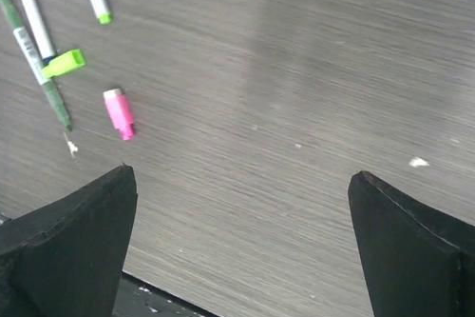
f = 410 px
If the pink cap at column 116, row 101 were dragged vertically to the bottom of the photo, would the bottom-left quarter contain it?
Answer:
Yes
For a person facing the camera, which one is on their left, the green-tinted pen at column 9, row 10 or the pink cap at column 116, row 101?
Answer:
The pink cap
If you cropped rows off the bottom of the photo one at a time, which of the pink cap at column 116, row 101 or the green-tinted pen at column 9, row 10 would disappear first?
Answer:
The pink cap
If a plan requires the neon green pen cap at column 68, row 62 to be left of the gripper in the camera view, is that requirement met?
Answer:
Yes
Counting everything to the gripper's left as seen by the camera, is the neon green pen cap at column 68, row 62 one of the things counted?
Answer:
Yes
